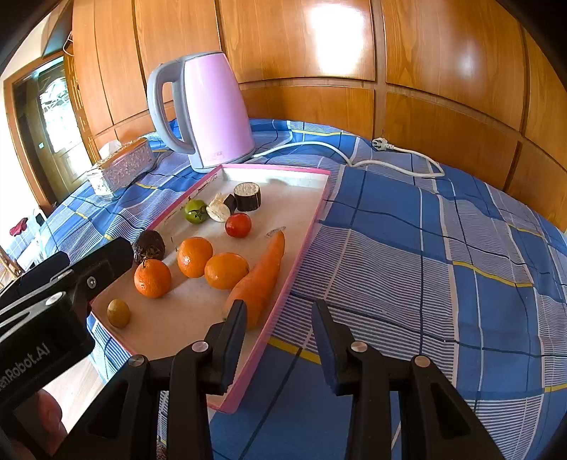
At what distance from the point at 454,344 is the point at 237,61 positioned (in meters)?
0.68

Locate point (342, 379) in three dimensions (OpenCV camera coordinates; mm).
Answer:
(23, 48, 65)

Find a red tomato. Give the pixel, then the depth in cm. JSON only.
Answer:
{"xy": [237, 225], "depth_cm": 23.5}

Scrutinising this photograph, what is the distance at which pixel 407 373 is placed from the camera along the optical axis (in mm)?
63

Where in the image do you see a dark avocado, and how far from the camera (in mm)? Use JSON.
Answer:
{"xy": [149, 245], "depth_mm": 210}

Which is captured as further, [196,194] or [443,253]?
[196,194]

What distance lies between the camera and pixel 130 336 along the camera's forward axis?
16.1 cm

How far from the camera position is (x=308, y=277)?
0.20m

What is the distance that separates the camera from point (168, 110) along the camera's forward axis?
58.2 centimetres

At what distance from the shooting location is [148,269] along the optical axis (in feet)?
0.58

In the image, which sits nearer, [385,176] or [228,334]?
[228,334]

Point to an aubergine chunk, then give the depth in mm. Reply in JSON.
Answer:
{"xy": [247, 196], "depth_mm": 262}

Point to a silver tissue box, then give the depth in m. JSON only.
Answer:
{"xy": [122, 166], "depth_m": 0.397}

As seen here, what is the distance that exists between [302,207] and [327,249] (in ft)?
0.25

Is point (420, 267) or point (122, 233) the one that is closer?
point (420, 267)

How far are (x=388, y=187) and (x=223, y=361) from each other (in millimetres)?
318

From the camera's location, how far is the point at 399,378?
0.202ft

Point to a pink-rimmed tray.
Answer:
[308, 225]

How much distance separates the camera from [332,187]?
0.31 metres

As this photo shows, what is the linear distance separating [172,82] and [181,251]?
0.31 metres

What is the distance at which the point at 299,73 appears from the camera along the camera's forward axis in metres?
0.38

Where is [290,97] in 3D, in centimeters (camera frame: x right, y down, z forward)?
(2.8, -36.0, 43.4)

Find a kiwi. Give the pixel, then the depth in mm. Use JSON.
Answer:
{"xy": [117, 313], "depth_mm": 160}
